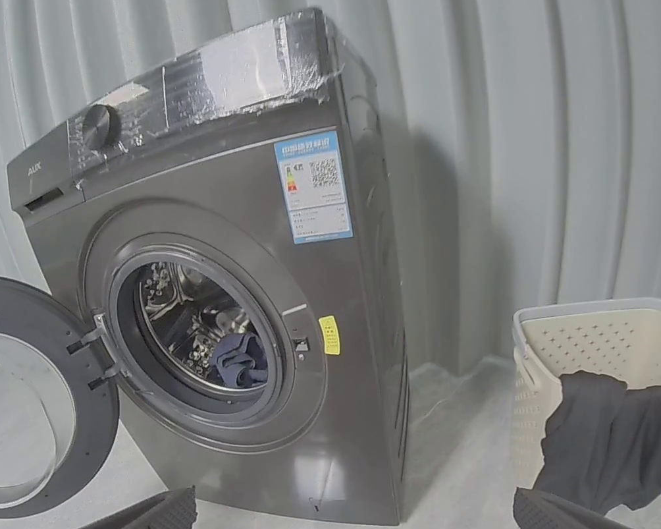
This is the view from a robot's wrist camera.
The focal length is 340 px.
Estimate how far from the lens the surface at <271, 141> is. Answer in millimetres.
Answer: 351 millimetres
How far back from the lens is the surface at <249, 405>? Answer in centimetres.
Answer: 53 centimetres
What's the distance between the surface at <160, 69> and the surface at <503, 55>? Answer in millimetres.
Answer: 768 millimetres
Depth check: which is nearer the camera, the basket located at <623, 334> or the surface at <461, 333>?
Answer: the basket located at <623, 334>
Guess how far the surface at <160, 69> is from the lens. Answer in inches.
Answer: 14 inches
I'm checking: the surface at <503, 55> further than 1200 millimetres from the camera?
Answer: no
